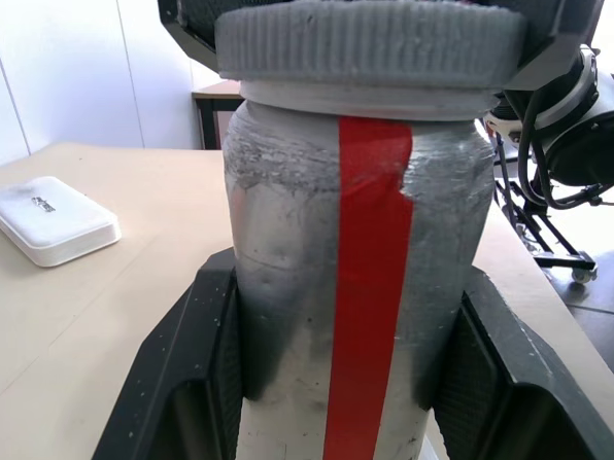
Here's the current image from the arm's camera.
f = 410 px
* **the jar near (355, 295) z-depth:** 6.0 centimetres.
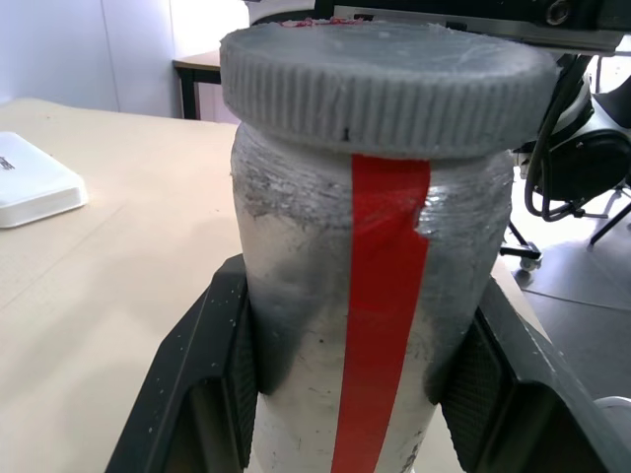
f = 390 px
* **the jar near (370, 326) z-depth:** 5.9 centimetres.
